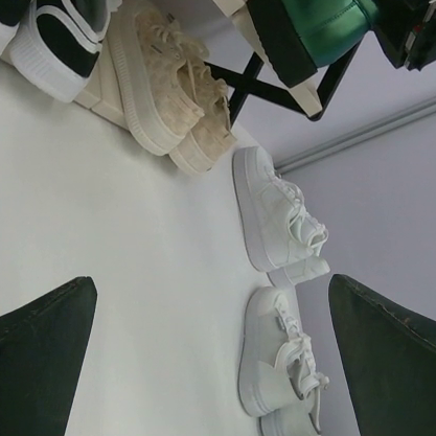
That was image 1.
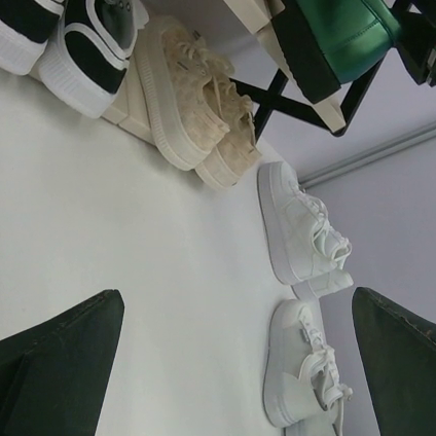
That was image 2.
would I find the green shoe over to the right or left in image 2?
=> right
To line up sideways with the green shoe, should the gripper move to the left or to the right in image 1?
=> right
